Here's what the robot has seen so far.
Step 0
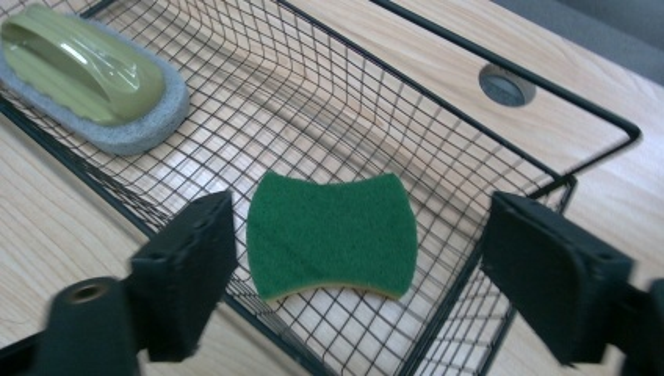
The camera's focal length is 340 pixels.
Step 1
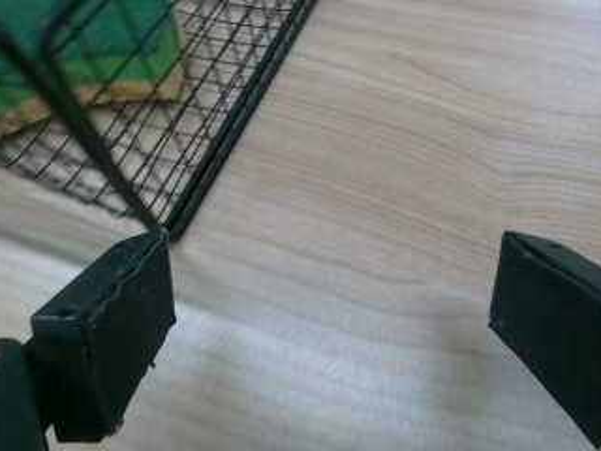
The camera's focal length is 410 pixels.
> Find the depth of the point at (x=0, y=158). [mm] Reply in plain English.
The depth of the point at (x=0, y=158) is 156 mm.
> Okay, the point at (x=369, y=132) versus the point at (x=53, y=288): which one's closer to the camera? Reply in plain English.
In this photo, of the point at (x=369, y=132) and the point at (x=53, y=288), the one closer to the camera is the point at (x=53, y=288).
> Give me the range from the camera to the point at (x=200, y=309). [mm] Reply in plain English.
The point at (x=200, y=309) lies at roughly 122 mm from the camera.
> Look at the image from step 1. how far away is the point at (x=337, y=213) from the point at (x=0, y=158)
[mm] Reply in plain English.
Straight-line distance, the point at (x=0, y=158) to the point at (x=337, y=213): 131 mm.
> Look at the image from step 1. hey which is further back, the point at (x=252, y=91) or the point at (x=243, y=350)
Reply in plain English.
Of the point at (x=252, y=91) and the point at (x=243, y=350), the one sitting further away is the point at (x=252, y=91).
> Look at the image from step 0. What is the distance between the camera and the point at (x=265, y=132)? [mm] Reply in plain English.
Looking through the camera, the point at (x=265, y=132) is about 255 mm away.
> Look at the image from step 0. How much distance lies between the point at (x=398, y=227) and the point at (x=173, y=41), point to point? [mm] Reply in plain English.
Taking depth into account, the point at (x=398, y=227) and the point at (x=173, y=41) are 240 mm apart.
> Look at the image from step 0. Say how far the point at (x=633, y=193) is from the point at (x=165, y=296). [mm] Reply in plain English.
distance from the point at (x=633, y=193) to the point at (x=165, y=296) is roughly 319 mm
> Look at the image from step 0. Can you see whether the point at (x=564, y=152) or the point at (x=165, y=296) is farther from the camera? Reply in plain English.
Of the pair the point at (x=564, y=152) and the point at (x=165, y=296), the one farther out is the point at (x=564, y=152).
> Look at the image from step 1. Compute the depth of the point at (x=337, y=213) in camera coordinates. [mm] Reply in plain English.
The camera sees the point at (x=337, y=213) at a depth of 135 mm.
